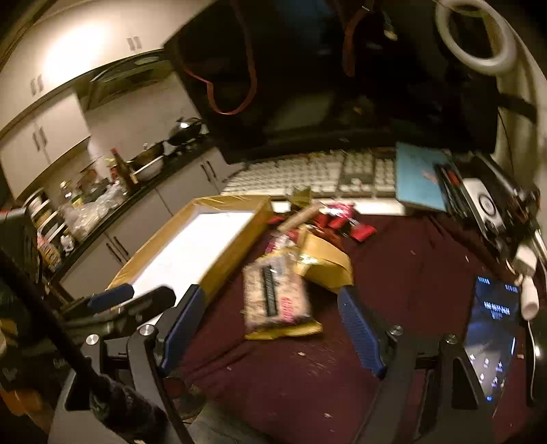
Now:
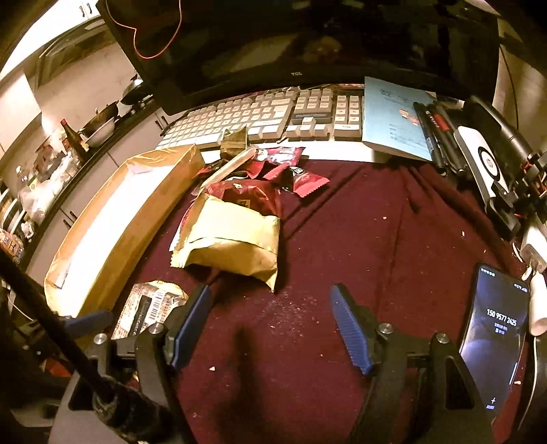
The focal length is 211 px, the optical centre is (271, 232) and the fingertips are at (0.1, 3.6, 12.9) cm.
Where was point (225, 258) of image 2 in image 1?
[326, 275]
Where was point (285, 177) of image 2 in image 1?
[344, 226]
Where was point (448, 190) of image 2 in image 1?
[456, 230]
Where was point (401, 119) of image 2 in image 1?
[423, 178]
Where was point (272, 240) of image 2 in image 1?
[350, 267]
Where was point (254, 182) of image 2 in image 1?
[326, 230]
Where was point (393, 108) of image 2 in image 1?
[418, 170]
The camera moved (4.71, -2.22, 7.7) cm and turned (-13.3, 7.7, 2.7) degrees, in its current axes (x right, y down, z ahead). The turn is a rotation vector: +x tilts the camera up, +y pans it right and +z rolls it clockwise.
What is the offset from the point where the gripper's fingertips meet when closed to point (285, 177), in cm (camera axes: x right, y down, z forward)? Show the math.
Same point in image 1: (344, 226)
Lens distortion: too large to triangulate
Estimated depth ≈ 20.6 cm
Right of the camera = (x - centre x) · depth / focal length = (285 - 271) · 20.6 / 211 = 1.4 cm
Down from the camera = (y - centre y) · depth / focal length = (177 - 232) · 20.6 / 211 = -5.4 cm
From the fingertips = (right, down, depth) - fingertips = (1.4, -5.4, 20.6) - (0.1, 3.6, 12.9) = (1.3, -9.0, 7.7) cm
Between the fingers? no
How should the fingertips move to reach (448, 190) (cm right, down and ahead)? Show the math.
Same point in image 1: (456, 230)
Lens distortion: too large to triangulate
Estimated depth ≈ 14.2 cm
Right of the camera ≈ 16.4 cm
Down from the camera ≈ -3.9 cm
From the fingertips = (right, down, depth) - fingertips = (16.4, -3.9, 14.2) - (0.1, 3.6, 12.9) = (16.3, -7.5, 1.3) cm
Between the fingers? no
